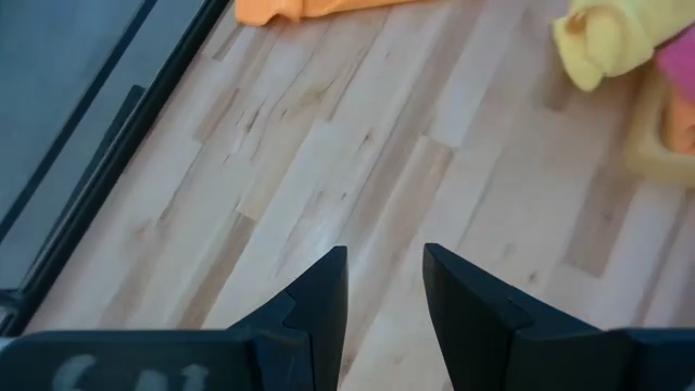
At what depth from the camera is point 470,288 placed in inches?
2.91

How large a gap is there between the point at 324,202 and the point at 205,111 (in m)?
0.223

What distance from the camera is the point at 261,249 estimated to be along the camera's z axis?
1.365 ft

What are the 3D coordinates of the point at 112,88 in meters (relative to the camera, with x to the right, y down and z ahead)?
(-1.190, -0.553, 1.738)

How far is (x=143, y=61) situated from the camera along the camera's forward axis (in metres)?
1.738

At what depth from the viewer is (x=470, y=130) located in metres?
0.398

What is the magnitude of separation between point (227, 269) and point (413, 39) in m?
0.366

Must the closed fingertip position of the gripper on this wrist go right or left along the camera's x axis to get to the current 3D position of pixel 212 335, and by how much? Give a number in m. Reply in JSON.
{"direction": "left", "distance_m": 0.024}

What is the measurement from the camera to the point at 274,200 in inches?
16.88

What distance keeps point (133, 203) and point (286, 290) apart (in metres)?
0.488

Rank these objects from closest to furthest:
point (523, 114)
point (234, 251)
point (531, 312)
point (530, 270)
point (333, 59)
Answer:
1. point (531, 312)
2. point (530, 270)
3. point (523, 114)
4. point (234, 251)
5. point (333, 59)

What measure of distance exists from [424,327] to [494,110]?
0.251m

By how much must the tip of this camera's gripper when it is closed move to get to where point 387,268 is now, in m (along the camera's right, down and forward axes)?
(0.029, 0.056, 0.270)

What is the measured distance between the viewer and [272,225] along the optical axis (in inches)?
16.58

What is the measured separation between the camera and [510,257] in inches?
13.96

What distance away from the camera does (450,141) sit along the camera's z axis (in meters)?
0.400

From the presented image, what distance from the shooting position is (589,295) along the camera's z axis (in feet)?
1.086

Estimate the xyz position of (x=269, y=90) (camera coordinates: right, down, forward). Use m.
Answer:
(-0.109, -0.146, 0.472)

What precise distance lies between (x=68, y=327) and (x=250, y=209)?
282 millimetres

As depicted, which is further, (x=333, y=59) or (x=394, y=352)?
(x=333, y=59)

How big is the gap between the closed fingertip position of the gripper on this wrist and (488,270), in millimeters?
284

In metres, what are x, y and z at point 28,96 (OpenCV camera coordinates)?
(-1.726, -0.553, 1.867)

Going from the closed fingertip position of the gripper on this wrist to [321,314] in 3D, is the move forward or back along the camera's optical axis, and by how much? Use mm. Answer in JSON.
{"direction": "back", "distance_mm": 44}

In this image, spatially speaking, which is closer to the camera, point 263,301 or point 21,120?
point 263,301

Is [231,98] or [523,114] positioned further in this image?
[231,98]

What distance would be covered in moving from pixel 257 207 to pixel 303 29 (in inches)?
10.07

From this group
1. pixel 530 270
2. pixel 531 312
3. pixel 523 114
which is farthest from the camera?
pixel 523 114
